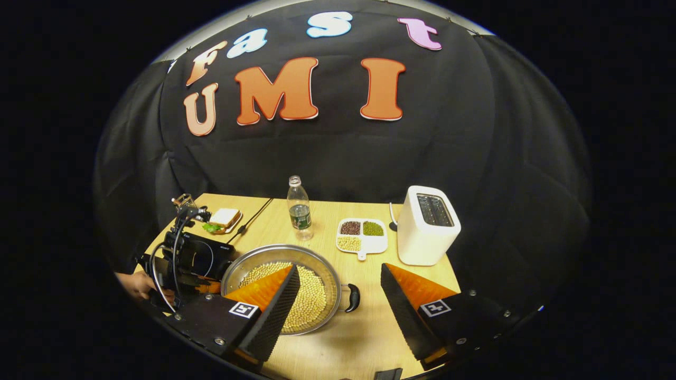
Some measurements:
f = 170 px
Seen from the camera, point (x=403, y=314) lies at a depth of 0.08m.
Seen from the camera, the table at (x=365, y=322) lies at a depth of 0.26m.
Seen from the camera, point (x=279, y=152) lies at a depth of 0.69m.
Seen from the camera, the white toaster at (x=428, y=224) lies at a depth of 0.33m.
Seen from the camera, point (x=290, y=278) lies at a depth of 0.12m.
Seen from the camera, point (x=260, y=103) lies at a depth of 0.56m.
